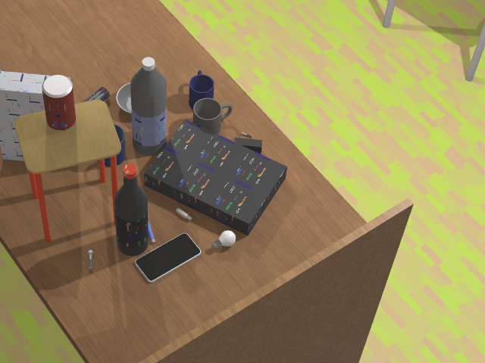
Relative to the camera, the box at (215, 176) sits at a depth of 2.61 m.
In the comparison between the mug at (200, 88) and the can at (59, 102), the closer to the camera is the can.
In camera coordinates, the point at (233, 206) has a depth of 2.56 m.
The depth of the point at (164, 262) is 2.50 m.
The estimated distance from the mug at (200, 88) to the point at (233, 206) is 0.41 m.
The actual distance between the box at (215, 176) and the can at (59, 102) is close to 0.50 m.
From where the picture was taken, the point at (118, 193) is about 2.37 m away.
